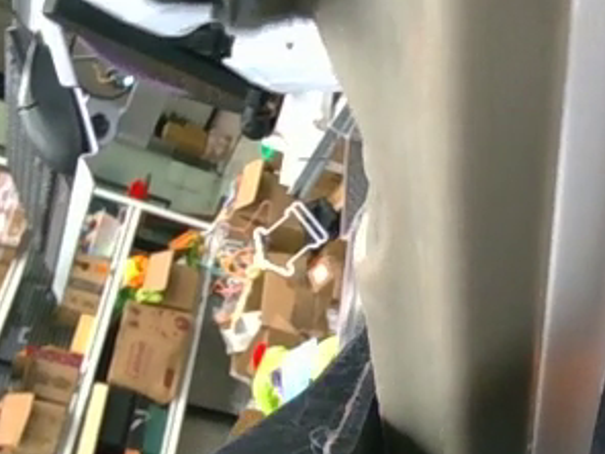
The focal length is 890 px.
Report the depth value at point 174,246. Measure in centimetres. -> 446.2
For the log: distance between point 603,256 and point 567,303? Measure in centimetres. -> 0.5
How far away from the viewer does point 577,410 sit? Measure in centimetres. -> 7.7
